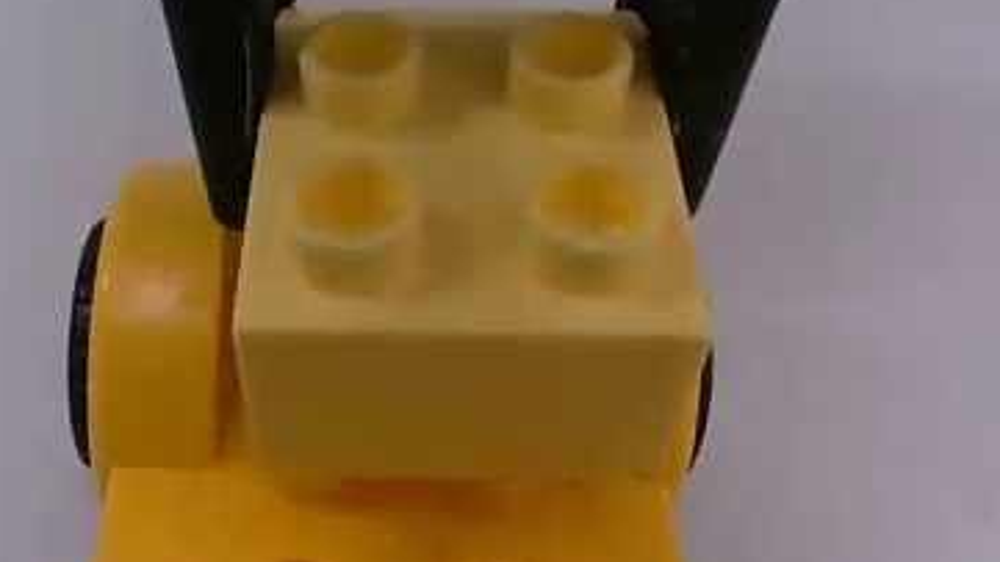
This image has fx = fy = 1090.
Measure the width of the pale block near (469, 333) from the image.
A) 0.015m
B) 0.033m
B

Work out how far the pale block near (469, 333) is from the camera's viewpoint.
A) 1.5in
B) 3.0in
B

